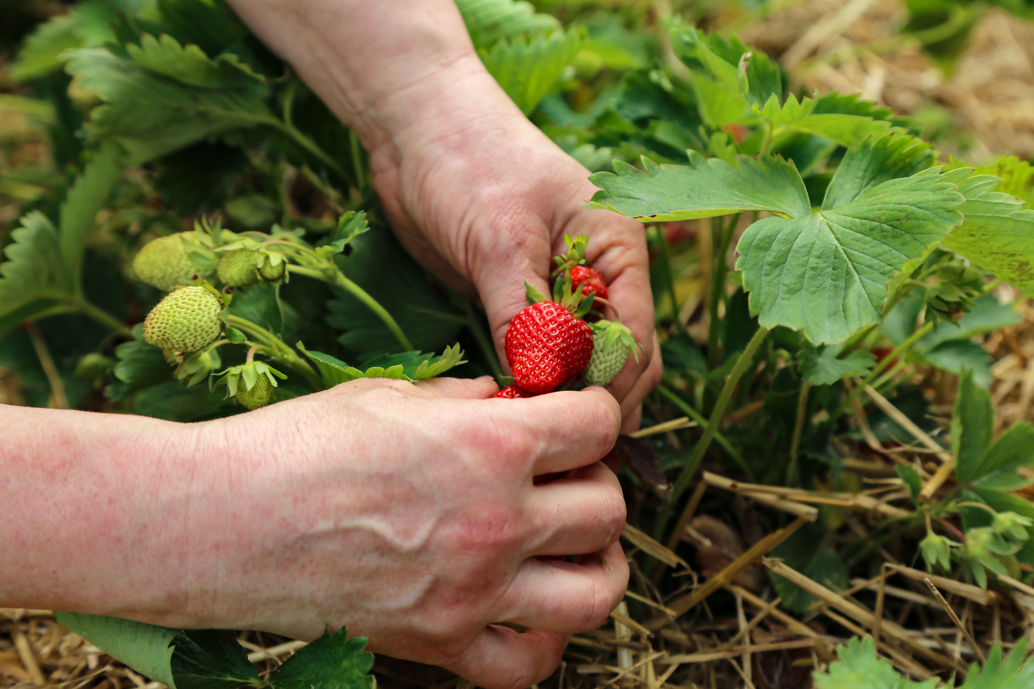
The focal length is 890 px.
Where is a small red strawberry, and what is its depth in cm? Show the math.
Location: (549, 340)
Edges: (528, 392), (570, 282)
Span in the image = √((570 - 528)² + (392 - 282)²) = 118 px
Actual span ≈ 3.7 cm
Distance from the camera = focal length × actual span / span in the image = 890 × 3.7 / 118 = 27.9 cm
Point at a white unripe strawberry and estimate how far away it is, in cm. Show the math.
Location: (609, 351)
Edges: (596, 384), (619, 322)
Span in the image = √((619 - 596)² + (384 - 322)²) = 66 px
Actual span ≈ 2.1 cm
Distance from the camera = focal length × actual span / span in the image = 890 × 2.1 / 66 = 28.3 cm
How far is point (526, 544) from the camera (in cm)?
26.1
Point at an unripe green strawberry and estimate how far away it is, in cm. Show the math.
Location: (184, 320)
Edges: (144, 337), (221, 306)
Span in the image = √((221 - 144)² + (337 - 306)²) = 83 px
Actual span ≈ 2.6 cm
Distance from the camera = focal length × actual span / span in the image = 890 × 2.6 / 83 = 27.9 cm
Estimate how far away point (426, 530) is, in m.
0.251
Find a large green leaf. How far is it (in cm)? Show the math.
Location: (798, 240)
Edges: (594, 199), (938, 240)
Span in the image = √((938 - 594)² + (240 - 199)²) = 346 px
Actual span ≈ 10.3 cm
Distance from the camera = focal length × actual span / span in the image = 890 × 10.3 / 346 = 26.5 cm
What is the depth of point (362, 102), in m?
0.365
